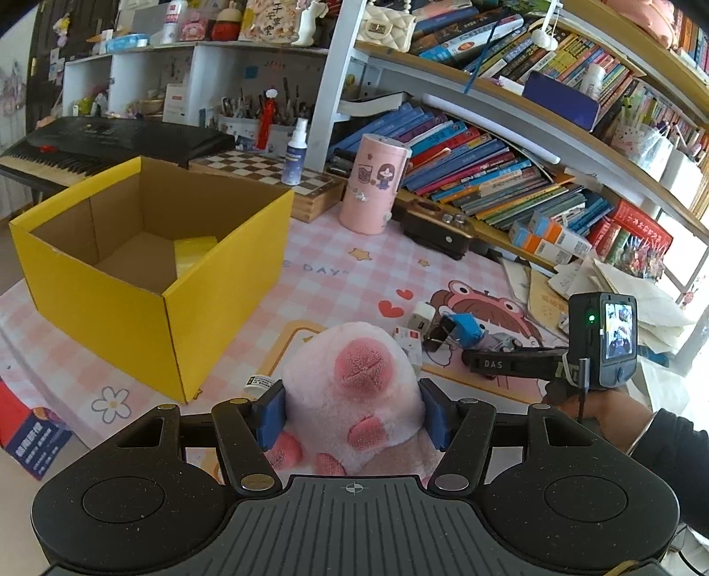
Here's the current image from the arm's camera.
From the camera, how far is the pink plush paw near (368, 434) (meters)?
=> 0.115
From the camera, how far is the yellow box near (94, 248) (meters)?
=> 0.315
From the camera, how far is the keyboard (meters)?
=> 0.553
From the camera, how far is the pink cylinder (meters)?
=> 0.476
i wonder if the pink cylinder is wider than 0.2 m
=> no
